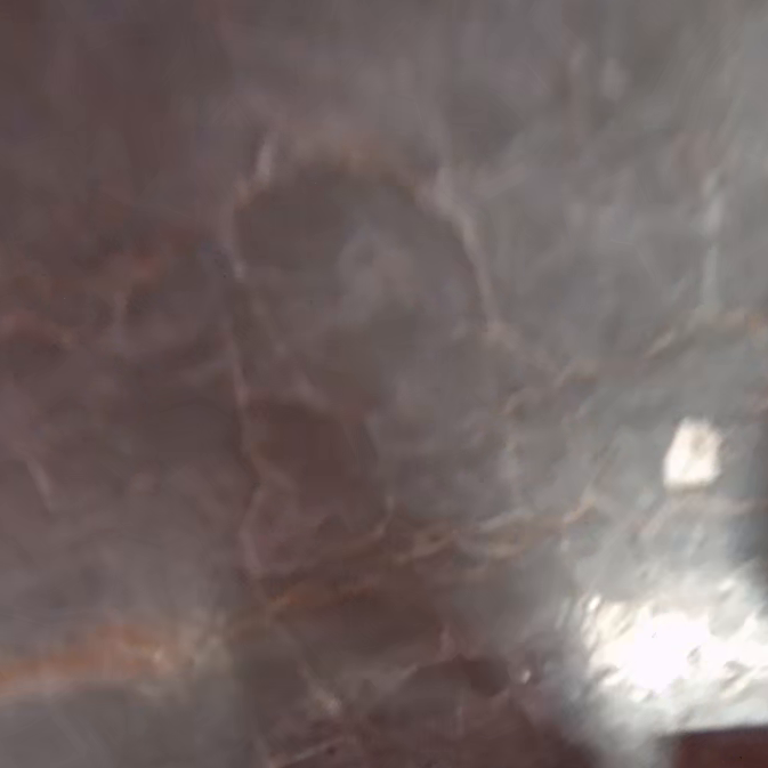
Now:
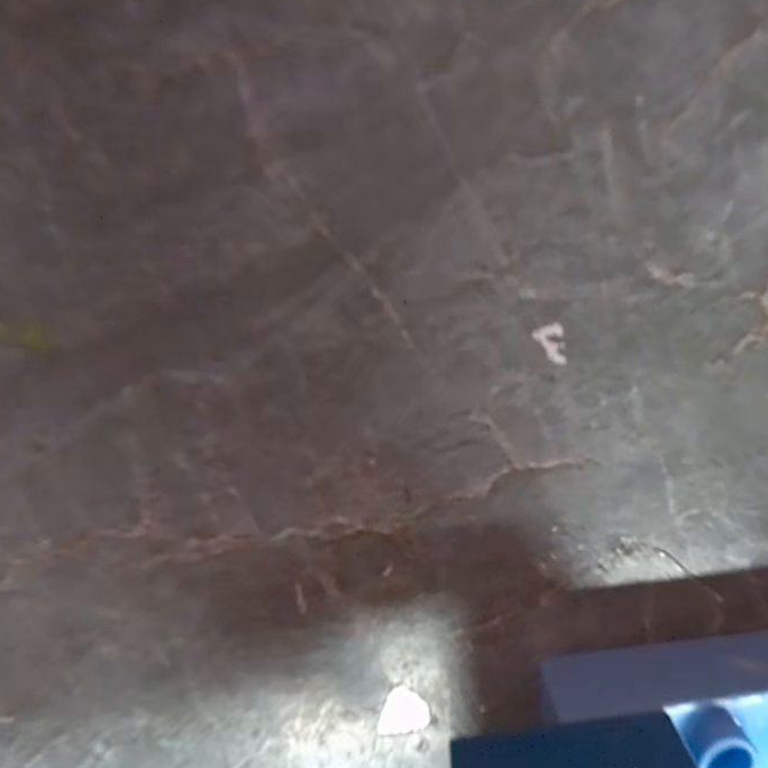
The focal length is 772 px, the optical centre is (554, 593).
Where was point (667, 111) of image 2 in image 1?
out of view
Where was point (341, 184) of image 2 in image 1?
out of view
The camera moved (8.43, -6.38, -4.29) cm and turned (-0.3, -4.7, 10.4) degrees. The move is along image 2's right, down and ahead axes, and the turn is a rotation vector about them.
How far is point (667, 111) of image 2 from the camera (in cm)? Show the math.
Same point in image 1: out of view, so can't triangulate
Estimated depth ≈ 10.1 cm
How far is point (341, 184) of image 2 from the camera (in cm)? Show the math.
Same point in image 1: out of view, so can't triangulate
Estimated depth ≈ 9.7 cm
